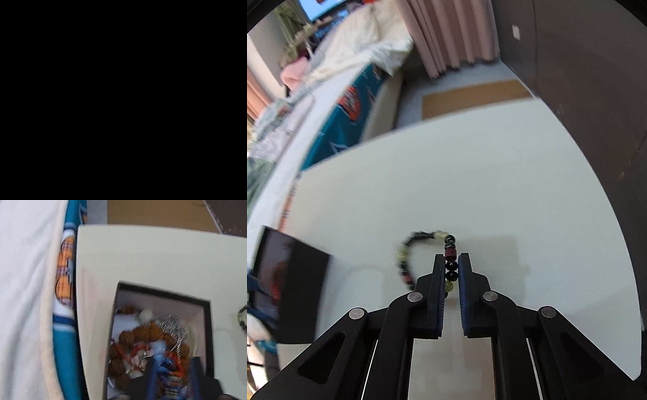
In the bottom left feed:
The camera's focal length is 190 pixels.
> Point (106, 371) from point (173, 208), distance?
(A) 66.5 centimeters
(B) 115.4 centimeters
(C) 38.3 centimeters
B
> What is the true 3D distance from point (232, 369) to point (125, 340)?
(A) 74.1 centimeters
(B) 161.0 centimeters
(C) 34.1 centimeters
(D) 15.7 centimeters
D
> What's the distance from my viewpoint to point (173, 208)?
(A) 204.3 centimeters
(B) 107.4 centimeters
B
> which is deeper point (106, 371) or point (39, 317)
(A) point (106, 371)
(B) point (39, 317)
B
> Estimate how far from the lens point (125, 340) is.
(A) 65.9 centimeters
(B) 118.9 centimeters
(C) 20.3 centimeters
(D) 36.5 centimeters
C
> Does point (152, 208) or point (100, 291) sit farther from the camera?
(A) point (100, 291)
(B) point (152, 208)
B
> camera to point (232, 369) distance pls
(A) 37.8 centimeters
(B) 64.3 centimeters
(C) 109.4 centimeters
(D) 22.2 centimeters
D
